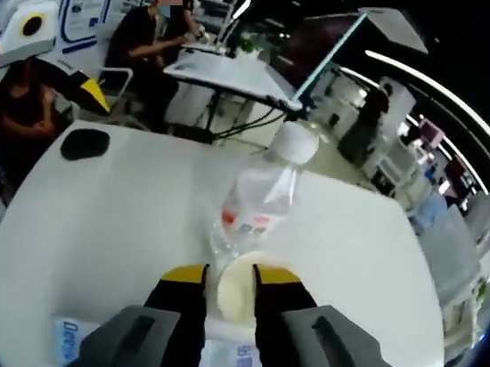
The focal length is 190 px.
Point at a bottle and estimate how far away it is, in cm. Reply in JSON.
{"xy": [259, 199], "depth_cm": 14.9}
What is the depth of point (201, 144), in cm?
38.7
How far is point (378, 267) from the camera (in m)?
0.29
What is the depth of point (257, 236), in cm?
17.5
